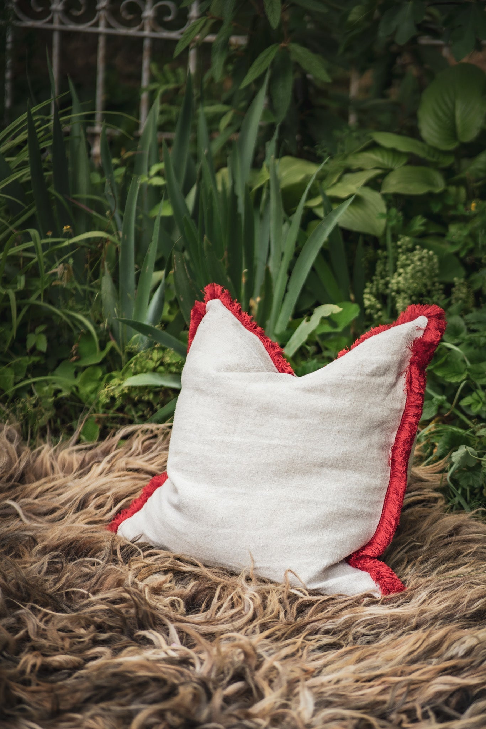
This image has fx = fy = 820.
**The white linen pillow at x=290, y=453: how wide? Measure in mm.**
approx. 493 mm

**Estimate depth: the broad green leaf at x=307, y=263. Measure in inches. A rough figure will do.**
approx. 63 in

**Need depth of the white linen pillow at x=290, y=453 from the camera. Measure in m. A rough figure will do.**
approx. 1.18 m

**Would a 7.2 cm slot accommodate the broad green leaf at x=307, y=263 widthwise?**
yep

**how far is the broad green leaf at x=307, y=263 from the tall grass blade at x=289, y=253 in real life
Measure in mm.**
approx. 45 mm

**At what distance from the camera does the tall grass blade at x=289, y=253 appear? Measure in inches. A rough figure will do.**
approx. 63 in

